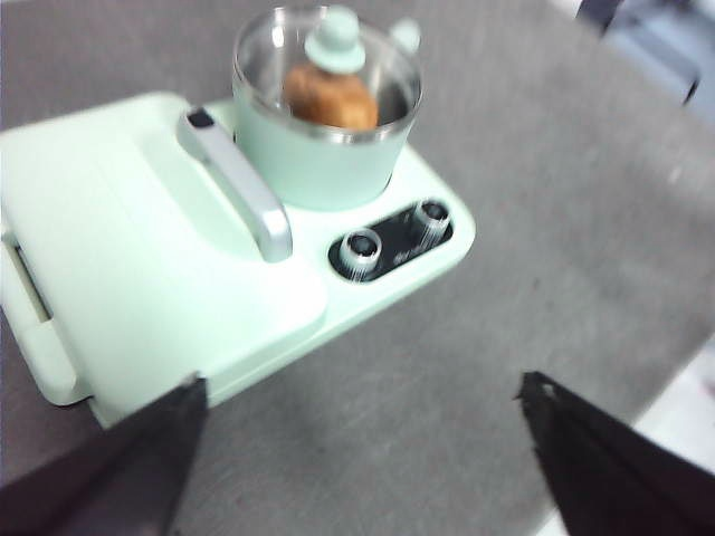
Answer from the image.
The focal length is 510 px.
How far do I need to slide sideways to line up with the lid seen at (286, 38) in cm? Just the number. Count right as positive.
-7.1

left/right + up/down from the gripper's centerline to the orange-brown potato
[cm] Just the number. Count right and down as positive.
(-3.7, -5.7)

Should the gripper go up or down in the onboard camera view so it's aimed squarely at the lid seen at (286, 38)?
up

